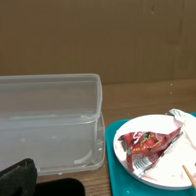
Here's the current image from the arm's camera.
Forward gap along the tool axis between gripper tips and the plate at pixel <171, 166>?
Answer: 6.4 in
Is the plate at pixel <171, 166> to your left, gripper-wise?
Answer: no
